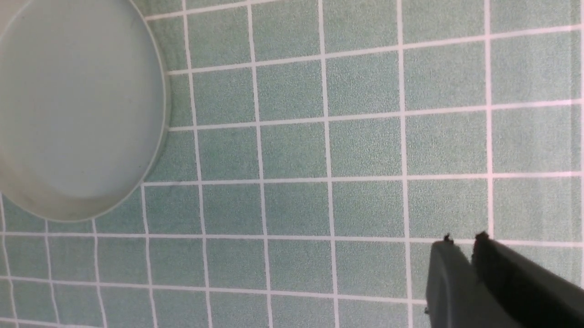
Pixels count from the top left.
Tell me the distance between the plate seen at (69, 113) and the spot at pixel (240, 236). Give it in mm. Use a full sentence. A straight line from the plate seen at (69, 113) to the spot at pixel (240, 236) would be 172 mm long.
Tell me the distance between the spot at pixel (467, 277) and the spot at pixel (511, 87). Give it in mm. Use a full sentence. A straight line from the spot at pixel (467, 277) to the spot at pixel (511, 87) would be 187 mm long.
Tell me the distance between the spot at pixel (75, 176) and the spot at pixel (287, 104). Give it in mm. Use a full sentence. A straight line from the spot at pixel (75, 176) to the spot at pixel (287, 104) would be 189 mm long.
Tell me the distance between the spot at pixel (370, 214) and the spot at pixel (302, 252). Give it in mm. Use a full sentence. A straight line from the spot at pixel (370, 214) to the spot at pixel (302, 252) would be 55 mm long.
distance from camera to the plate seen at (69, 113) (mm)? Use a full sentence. From where the picture was taken, the plate seen at (69, 113) is about 331 mm away.
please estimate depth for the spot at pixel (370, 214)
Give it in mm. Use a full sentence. The spot at pixel (370, 214) lies at roughly 269 mm from the camera.
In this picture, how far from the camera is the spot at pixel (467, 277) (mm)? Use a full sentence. Looking through the camera, the spot at pixel (467, 277) is about 85 mm away.
